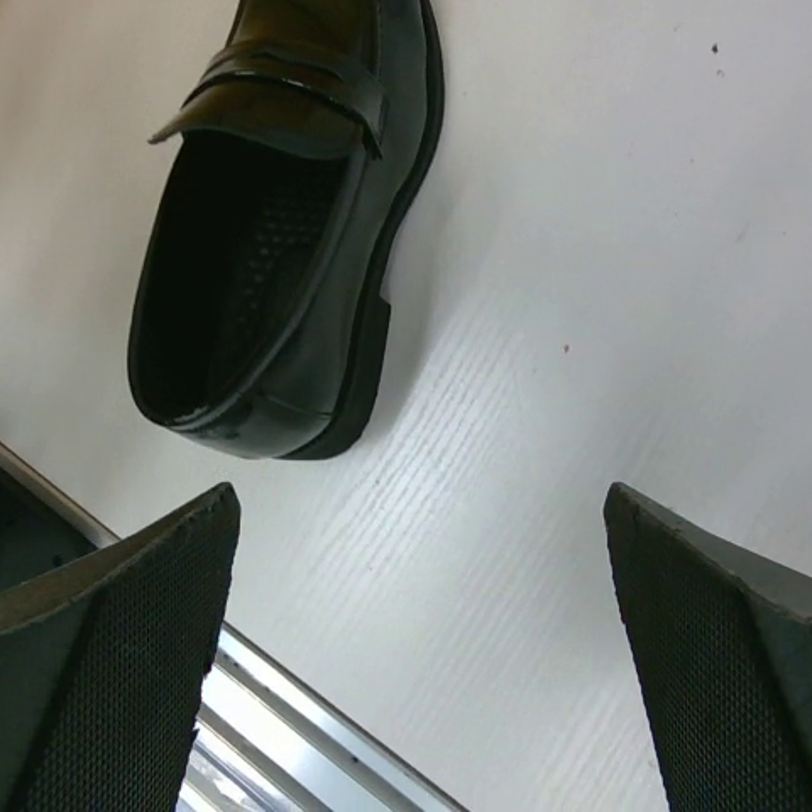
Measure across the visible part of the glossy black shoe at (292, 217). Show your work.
Actual span ≈ 9.7 cm
Opposite edges: (167, 187), (390, 242)
Span in the image = √((390 − 167)² + (242 − 187)²) = 230 px
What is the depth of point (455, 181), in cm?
31.9
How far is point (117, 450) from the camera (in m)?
0.366
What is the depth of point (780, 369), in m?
0.274
